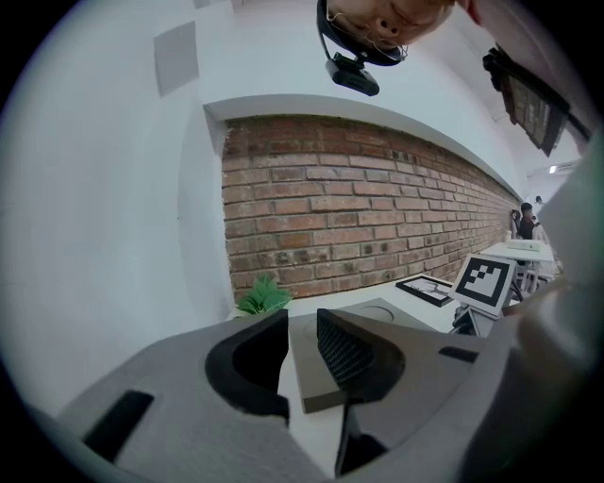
What's the distance to the spot at pixel 358,280 from the camera position? Answer in a sentence.
The distance from the camera to the spot at pixel 358,280 is 20.1 inches.
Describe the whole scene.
The photo is a wide, rounded view from a gripper, with its jaws in the foreground over a white surface. Behind it is a recessed brick wall surrounded by white walls. Part of a person's face shows at the top, and someone else is in the background on the right.
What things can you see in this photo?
There are gripper jaws, a brick wall section, a green plant, a flat box-like object, a dark-framed item, a black-and-white square marker and people.
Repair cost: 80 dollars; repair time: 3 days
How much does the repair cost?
The repair costs 80 dollars.
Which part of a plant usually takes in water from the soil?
The roots
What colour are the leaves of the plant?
Green
